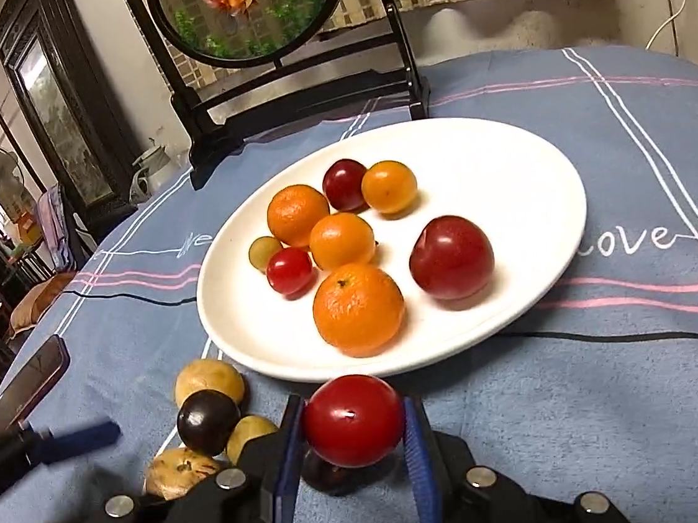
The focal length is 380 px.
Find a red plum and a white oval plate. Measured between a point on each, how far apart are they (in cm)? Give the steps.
Red plum: at (353, 420), depth ≈ 10.7 cm
White oval plate: at (536, 165), depth ≈ 21.9 cm
Difference in the image plane ≈ 17.4 cm
Depth difference = 21.9 - 10.7 = 11.2 cm
Total distance = √(difference in the image plane² + depth difference²) = √(17.4² + 11.2²) = 20.7 cm
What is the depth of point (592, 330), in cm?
15.3
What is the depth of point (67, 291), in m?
0.41
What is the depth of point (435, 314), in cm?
19.1
